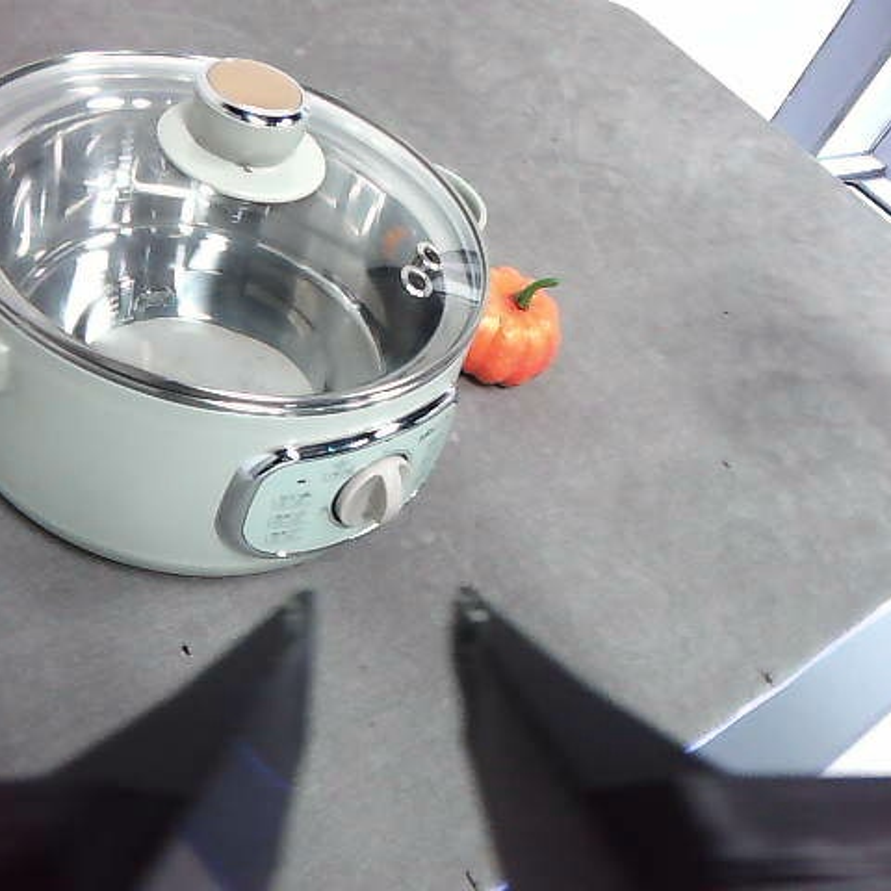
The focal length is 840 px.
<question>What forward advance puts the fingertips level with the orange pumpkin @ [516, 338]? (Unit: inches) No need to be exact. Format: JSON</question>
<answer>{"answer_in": 16}</answer>
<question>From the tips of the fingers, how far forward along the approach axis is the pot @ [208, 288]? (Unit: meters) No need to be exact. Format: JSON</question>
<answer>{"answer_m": 0.38}</answer>
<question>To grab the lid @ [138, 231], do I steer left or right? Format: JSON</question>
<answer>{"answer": "left"}</answer>
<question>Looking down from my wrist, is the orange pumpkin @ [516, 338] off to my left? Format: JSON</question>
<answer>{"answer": false}</answer>
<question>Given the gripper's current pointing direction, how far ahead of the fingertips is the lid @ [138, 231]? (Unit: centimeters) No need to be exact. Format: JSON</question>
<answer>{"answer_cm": 35}</answer>
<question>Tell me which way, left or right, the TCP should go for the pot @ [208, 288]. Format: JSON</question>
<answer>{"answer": "left"}</answer>
